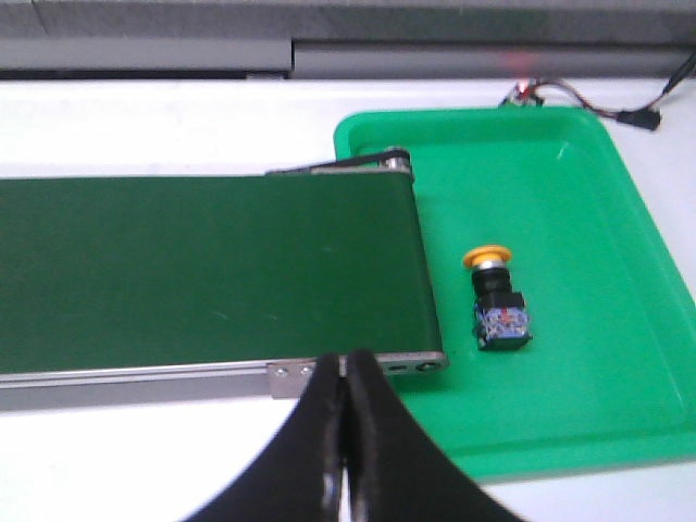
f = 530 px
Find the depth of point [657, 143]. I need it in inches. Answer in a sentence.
I'd estimate 21.4 inches.
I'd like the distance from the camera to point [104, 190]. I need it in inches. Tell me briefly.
15.1 inches or so.
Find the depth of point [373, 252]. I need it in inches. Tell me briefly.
Somewhere near 14.6 inches.
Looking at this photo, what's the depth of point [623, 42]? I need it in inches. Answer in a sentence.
It's 22.2 inches away.
